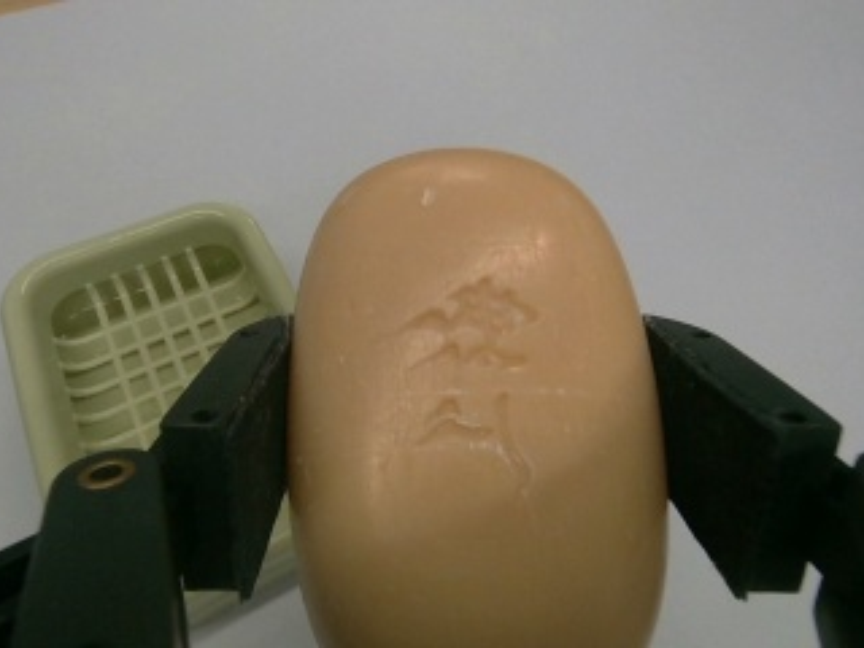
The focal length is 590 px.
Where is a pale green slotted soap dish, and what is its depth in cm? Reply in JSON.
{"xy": [128, 303], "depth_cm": 20.4}
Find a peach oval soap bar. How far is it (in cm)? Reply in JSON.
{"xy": [479, 492], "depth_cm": 7.1}
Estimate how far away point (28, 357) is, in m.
0.175
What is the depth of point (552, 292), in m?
0.081
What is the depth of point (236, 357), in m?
0.083
